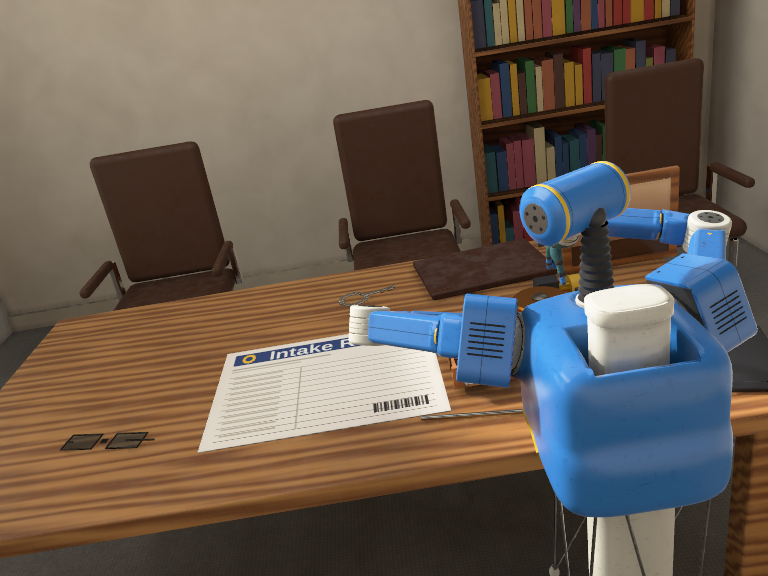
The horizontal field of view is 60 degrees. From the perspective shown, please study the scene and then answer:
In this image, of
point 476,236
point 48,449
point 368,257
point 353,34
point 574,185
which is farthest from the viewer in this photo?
point 476,236

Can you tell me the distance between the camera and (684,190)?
3.61 metres

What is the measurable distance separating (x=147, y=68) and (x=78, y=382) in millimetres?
2525

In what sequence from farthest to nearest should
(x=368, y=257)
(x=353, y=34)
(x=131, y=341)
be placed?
(x=353, y=34)
(x=368, y=257)
(x=131, y=341)

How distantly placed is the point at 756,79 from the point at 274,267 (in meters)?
3.30

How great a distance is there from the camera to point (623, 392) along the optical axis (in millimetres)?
1079

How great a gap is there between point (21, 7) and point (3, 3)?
0.10 meters

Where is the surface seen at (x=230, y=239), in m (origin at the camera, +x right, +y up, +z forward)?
(-1.080, 0.341, 4.636)

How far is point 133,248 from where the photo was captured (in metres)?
3.61

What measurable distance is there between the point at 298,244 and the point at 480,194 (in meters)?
1.32

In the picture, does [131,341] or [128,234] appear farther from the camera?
[128,234]

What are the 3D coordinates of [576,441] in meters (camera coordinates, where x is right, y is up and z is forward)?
(0.327, -0.261, 1.119)

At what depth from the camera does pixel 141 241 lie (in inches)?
141.44

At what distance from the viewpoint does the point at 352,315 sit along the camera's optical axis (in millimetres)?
1549

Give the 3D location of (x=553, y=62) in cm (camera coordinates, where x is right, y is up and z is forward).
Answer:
(100.3, 133.5, 389.8)

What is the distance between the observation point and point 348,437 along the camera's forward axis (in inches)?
71.11

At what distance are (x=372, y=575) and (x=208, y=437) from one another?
0.85 metres

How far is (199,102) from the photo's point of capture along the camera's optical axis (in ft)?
13.92

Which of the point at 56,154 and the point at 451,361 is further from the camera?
the point at 56,154

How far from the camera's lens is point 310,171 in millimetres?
4474

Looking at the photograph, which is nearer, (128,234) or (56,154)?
(128,234)

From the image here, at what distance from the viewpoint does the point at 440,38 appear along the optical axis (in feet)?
13.71

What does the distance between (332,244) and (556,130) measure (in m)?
1.71
